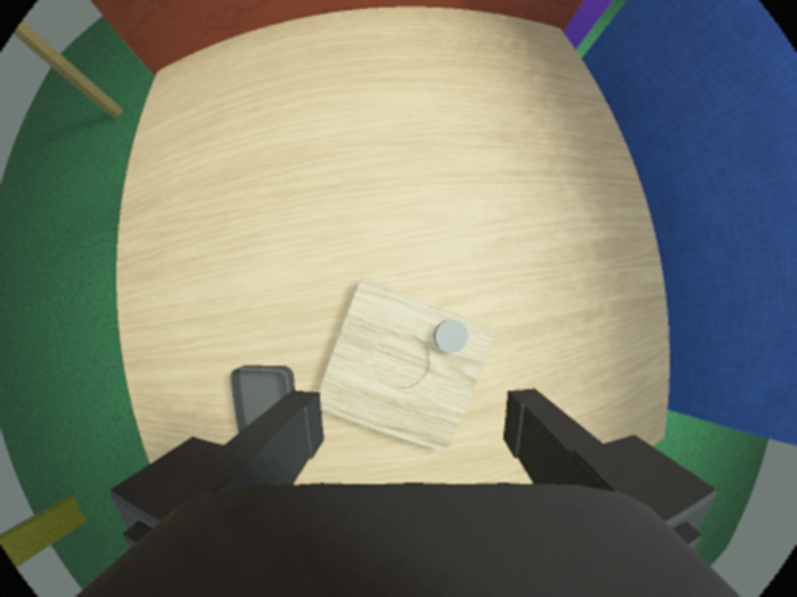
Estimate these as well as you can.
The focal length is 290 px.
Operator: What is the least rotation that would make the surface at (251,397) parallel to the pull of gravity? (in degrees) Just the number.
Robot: 89
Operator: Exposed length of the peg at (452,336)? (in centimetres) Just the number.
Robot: 1.0
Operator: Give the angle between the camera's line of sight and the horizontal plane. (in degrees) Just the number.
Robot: 86
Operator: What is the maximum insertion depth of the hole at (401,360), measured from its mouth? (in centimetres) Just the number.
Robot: 0.3
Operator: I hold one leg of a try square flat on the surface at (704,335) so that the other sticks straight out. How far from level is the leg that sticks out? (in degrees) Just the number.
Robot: 0
